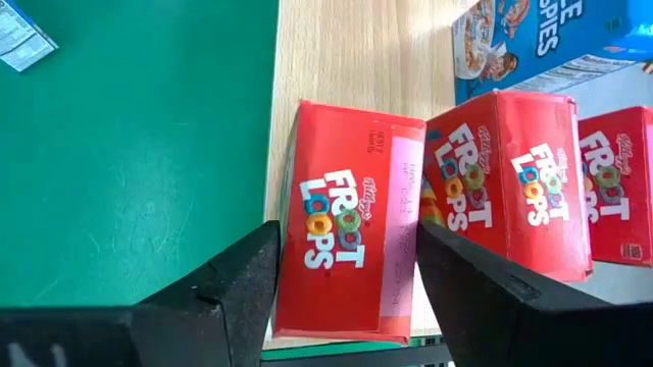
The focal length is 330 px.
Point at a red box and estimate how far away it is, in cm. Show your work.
Location: (615, 133)
Edge pixels: (616, 112), (616, 262)
Span in pixels = 262 - 112 = 150 px
Real span ≈ 7.1 cm
Distance from the camera = focal length * real span / span in pixels = 330 * 7.1 / 150 = 15.6 cm
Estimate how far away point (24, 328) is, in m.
0.034
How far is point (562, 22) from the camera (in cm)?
17.9
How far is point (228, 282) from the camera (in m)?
0.065
